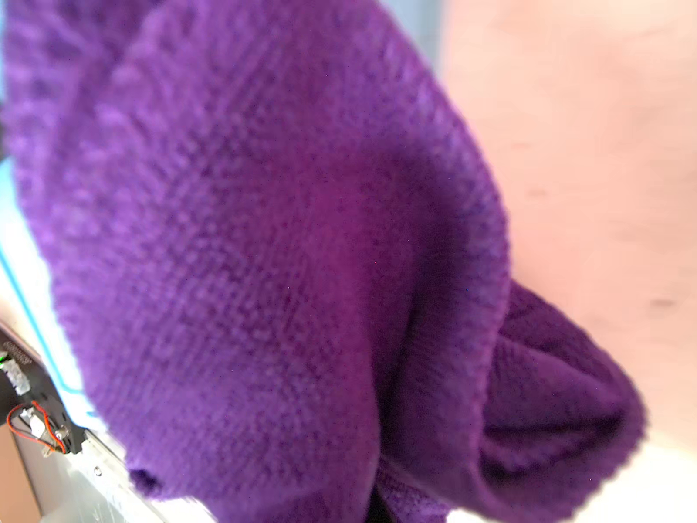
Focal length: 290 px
Q: In the actual world, the spot at pixel [52, 405] is how far from the spot at pixel [589, 111]?
A: 42.9 centimeters
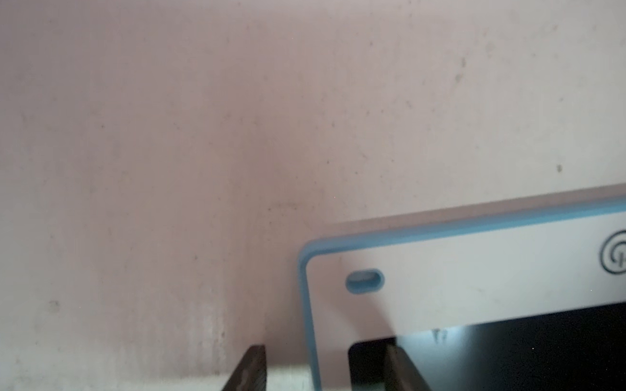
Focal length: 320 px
Q: In the actual world, the spot at pixel [393, 255] is how far from the spot at pixel [100, 291]?
A: 8.4 centimeters
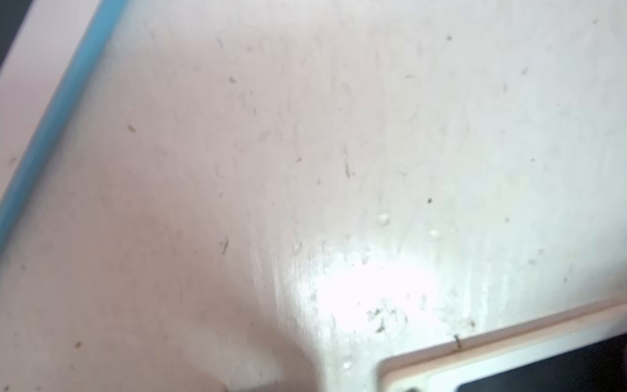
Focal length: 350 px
Q: In the actual world, the spot at pixel [455, 201] is how far from the spot at pixel [335, 24]?
A: 5.0 centimeters
